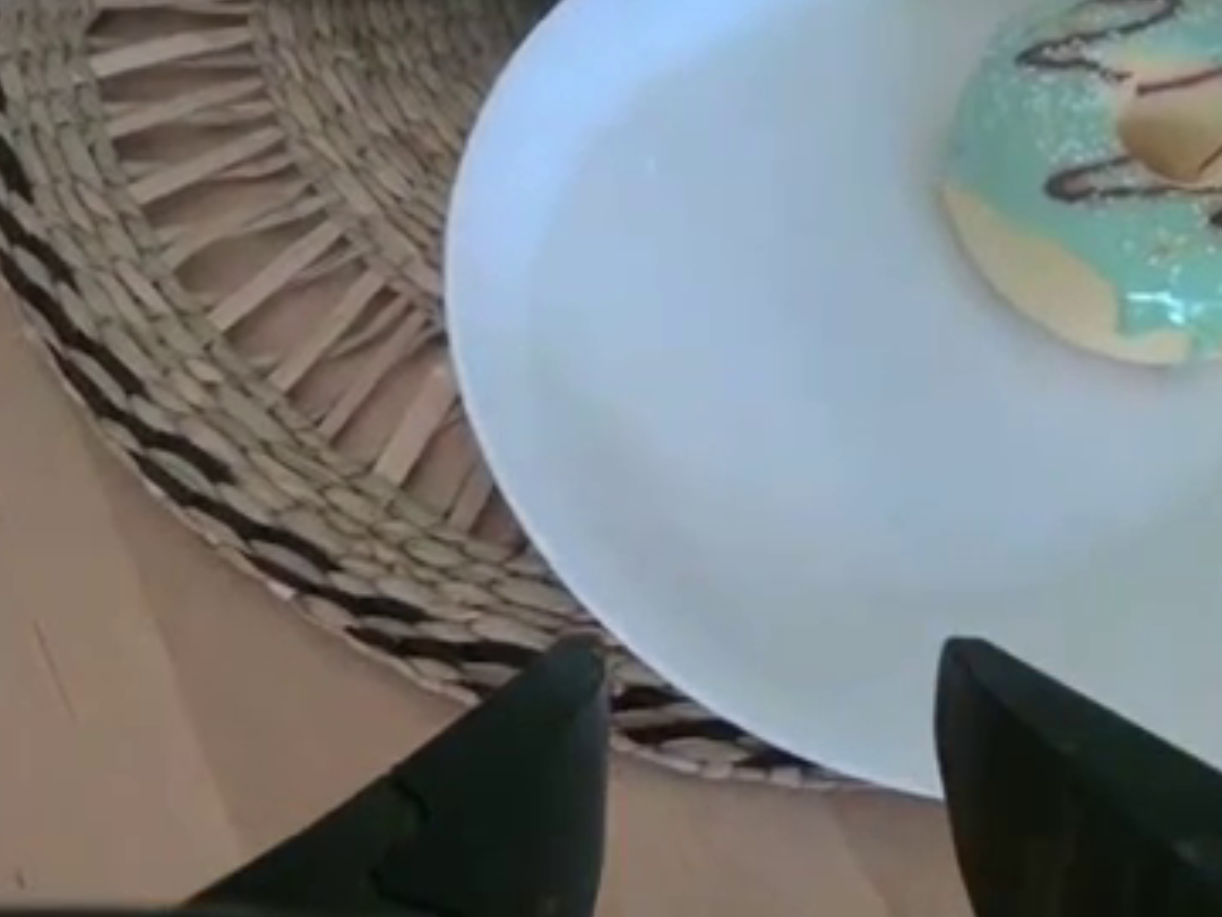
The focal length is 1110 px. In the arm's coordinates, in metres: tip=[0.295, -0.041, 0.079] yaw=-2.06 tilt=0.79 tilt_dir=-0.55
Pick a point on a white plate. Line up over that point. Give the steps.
White plate: at (717, 354)
Spot straight below the gripper: (715, 844)
Offset right in the image: about 0.000 m
Offset up in the image: about 0.091 m
Image right, in the arm's axes = (cos(yaw), sin(yaw)) = (cos(-2.06), sin(-2.06)) = (-0.470, -0.883)
Image up, in the arm's axes = (-sin(yaw), cos(yaw)) = (0.883, -0.470)
Move = offset right * image right + offset up * image up = 0.000 * (-0.470, -0.883) + 0.091 * (0.883, -0.470) = (0.080, -0.043) m
New position = tip + move = (0.295, -0.041) + (0.080, -0.043) = (0.375, -0.084) m
Length of the move = sqrt(0.080^2 + (-0.043)^2) = 0.091 m
Lined up to begin with (within 0.02 m)? 0.091 >= 0.02, so no
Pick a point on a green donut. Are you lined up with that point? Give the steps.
Green donut: at (1155, 120)
Spot straight below the gripper: (715, 844)
Offset right in the image: about 0.088 m
Offset up in the image: about 0.137 m
Image right, in the arm's axes = (cos(yaw), sin(yaw)) = (cos(-2.06), sin(-2.06)) = (-0.470, -0.883)
Image up, in the arm's axes = (-sin(yaw), cos(yaw)) = (0.883, -0.470)
Move = offset right * image right + offset up * image up = 0.088 * (-0.470, -0.883) + 0.137 * (0.883, -0.470) = (0.080, -0.142) m
New position = tip + move = (0.295, -0.041) + (0.080, -0.142) = (0.375, -0.183) m
Length of the move = sqrt(0.080^2 + (-0.142)^2) = 0.163 m
Lined up (within 0.02 m)? 0.163 >= 0.02, so no
